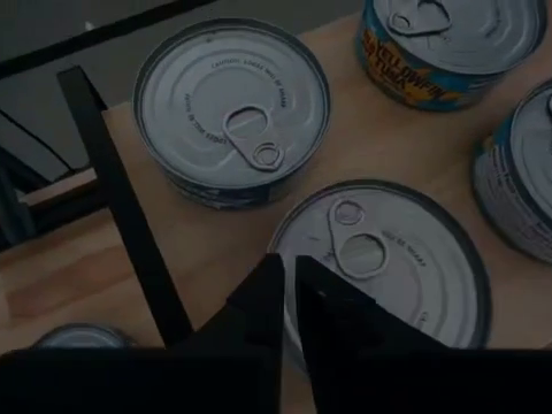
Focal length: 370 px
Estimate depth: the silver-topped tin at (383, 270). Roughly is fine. 14 centimeters
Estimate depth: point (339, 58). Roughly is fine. 21 centimeters
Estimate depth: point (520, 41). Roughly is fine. 18 centimeters
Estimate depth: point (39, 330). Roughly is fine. 29 centimeters
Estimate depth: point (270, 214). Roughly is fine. 18 centimeters
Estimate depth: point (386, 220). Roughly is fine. 15 centimeters
